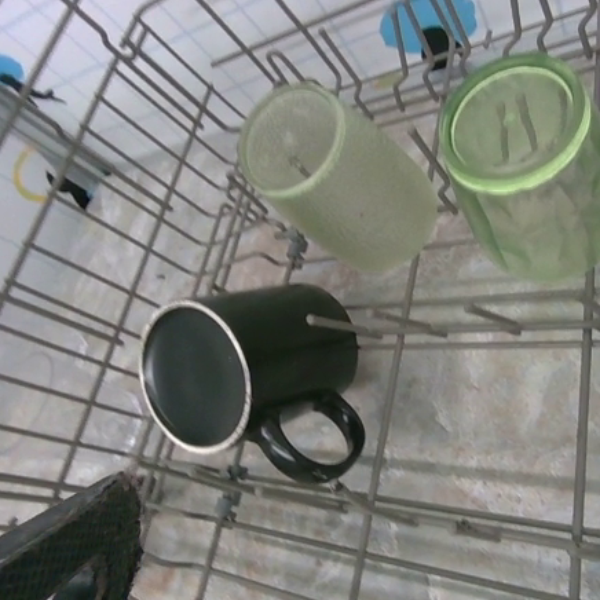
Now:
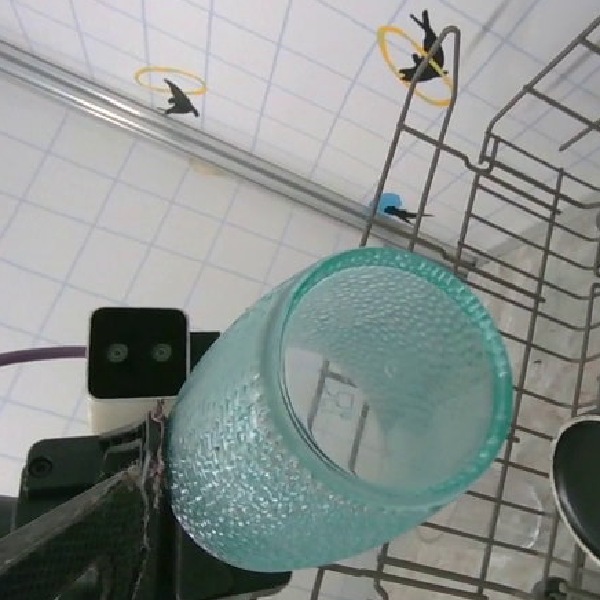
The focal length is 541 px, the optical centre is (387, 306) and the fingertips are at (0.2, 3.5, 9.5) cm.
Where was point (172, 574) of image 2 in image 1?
out of view
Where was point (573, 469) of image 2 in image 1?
[162, 351]
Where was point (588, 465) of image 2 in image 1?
[177, 348]
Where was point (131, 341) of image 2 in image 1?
out of view
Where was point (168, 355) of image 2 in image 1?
out of view
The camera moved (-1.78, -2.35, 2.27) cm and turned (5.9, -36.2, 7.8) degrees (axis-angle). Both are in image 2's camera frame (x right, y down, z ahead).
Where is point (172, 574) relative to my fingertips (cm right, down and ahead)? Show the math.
In image 1: out of view, so can't triangulate
Depth: about 19.0 cm
Right of the camera: about -7.7 cm
Down from the camera: about 9.5 cm
Offset = (right, down, depth) - fingertips = (-7.7, 9.5, 19.0) - (0.2, 3.5, 9.5) = (-7.9, 6.0, 9.5) cm
Would the fingertips close on that exact spot? no
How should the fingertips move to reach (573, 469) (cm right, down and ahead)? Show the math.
In image 1: (162, 351)
Lens distortion: small
Corrected for the turn = (162, 351) rotated by (-5.9, 36.2, -7.8) degrees = (529, 412)
Parallax in y = 412 - 469 = -57 px
Pixels from centre = 412 - 306 = 106 px
Depth = (focal length * move down - pixels from centre * move ahead) / parallax = (541 * (-2.35) - 106 * 2.27) / (-57) = (-1271.35 - 240.62) / (-57) = -1511.97 / (-57) = 26.5 cm
Right of the camera = (x - centre x) * depth / focal length = (573 - 387) * 26.5 / 541 = 9.1 cm
Down from the camera = (y - centre y) * depth / focal length = (469 - 306) * 26.5 / 541 = 8.0 cm
Offset = (right, down, depth) - fingertips = (9.1, 8.0, 26.5) - (0.2, 3.5, 9.5) = (8.9, 4.5, 17.0) cm
Would the fingertips close on that exact spot? no
